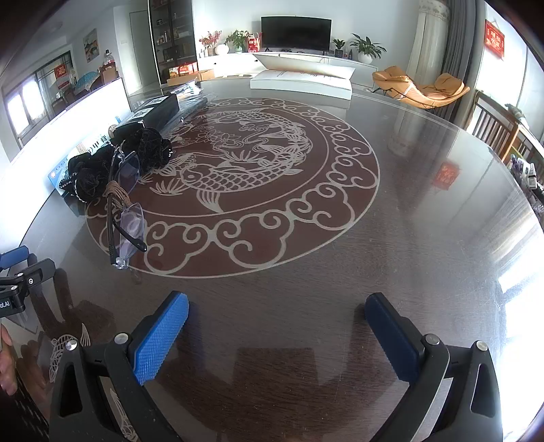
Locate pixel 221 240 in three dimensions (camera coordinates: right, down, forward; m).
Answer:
(-0.037, 0.004, 0.141)

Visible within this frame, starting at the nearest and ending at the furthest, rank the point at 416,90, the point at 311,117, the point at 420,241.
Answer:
1. the point at 420,241
2. the point at 311,117
3. the point at 416,90

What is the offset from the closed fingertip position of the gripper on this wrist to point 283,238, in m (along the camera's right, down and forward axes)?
(0.005, -0.034, 0.013)

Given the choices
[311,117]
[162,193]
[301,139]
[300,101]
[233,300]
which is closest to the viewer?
[233,300]

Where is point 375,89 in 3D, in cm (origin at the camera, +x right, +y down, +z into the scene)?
(110.1, -158.0, 170.5)

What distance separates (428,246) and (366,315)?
0.09 m

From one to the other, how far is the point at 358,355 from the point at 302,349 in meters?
0.03

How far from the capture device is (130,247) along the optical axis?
13.5 centimetres

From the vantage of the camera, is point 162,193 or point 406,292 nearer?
point 406,292

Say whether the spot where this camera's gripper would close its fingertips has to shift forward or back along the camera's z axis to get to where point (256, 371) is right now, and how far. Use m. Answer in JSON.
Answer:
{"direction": "back", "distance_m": 0.037}

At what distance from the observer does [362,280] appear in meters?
0.12

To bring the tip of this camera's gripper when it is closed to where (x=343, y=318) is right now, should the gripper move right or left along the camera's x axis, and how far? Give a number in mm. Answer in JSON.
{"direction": "right", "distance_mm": 38}

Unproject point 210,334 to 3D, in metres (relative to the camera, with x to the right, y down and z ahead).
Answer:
(-0.036, 0.056, 0.104)

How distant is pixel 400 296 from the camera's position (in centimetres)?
11.5

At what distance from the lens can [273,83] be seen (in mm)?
343

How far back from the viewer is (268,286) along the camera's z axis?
0.12m

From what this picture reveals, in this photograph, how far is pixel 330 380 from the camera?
0.290 feet

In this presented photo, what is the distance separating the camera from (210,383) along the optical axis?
3.41 inches

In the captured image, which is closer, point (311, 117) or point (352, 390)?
point (352, 390)

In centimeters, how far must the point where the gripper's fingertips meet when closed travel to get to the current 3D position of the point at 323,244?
4.4

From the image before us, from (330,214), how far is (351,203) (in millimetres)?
24

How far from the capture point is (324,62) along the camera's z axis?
6.180 feet

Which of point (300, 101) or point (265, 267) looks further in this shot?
point (300, 101)

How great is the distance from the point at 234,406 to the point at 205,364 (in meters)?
0.03

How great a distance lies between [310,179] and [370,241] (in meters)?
0.07

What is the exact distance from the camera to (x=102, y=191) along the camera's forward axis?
17.2cm

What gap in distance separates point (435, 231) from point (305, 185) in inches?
4.89
